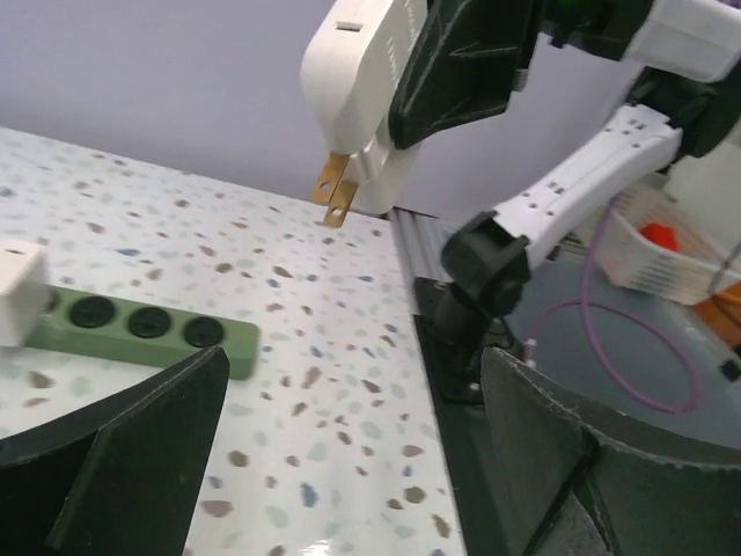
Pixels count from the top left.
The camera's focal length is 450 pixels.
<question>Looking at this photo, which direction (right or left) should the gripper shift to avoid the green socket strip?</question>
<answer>right</answer>
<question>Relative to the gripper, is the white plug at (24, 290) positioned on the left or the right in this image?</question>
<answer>left</answer>
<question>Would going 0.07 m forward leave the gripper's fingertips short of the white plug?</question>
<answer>Yes.</answer>
